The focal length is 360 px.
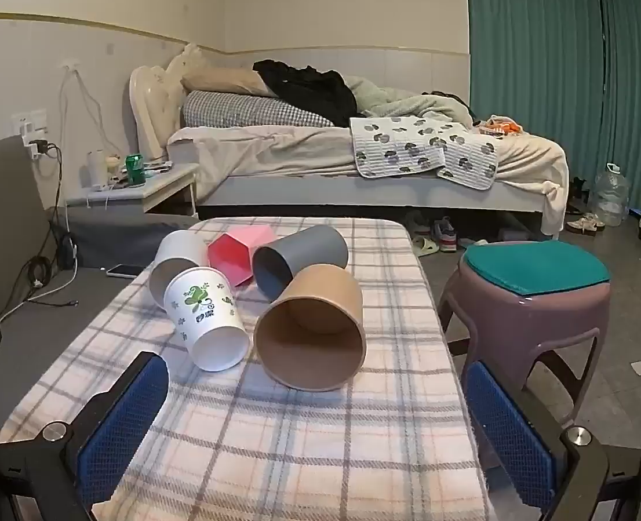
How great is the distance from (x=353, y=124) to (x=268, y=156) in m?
0.42

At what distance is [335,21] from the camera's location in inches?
97.51

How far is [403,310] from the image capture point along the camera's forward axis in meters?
0.39

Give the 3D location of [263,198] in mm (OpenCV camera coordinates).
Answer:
(-259, -281, 1593)

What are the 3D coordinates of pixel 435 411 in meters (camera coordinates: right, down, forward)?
(0.091, 0.119, 0.255)

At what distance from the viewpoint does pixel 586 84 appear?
244.5 centimetres

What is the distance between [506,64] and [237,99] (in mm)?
2428

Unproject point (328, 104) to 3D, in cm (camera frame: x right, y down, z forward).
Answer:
(3.9, -77.1, 165.5)

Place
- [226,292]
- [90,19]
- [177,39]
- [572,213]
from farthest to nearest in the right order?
[572,213]
[177,39]
[90,19]
[226,292]

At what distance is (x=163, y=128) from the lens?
157.2 centimetres

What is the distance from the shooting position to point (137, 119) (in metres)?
1.43

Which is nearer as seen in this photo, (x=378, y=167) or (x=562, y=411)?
(x=562, y=411)

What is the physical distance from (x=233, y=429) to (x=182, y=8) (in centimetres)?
246.9

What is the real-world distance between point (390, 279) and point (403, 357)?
5.98 inches

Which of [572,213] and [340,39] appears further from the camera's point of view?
[340,39]

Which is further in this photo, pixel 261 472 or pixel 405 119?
pixel 405 119

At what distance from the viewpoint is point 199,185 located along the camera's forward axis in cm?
157.6

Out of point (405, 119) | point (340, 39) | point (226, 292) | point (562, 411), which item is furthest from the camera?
point (340, 39)

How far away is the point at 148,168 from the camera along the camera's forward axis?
1.29m

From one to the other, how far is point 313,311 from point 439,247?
1.51m

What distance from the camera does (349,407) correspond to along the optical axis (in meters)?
0.27

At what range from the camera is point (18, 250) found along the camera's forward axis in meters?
0.74

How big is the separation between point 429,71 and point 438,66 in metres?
0.09
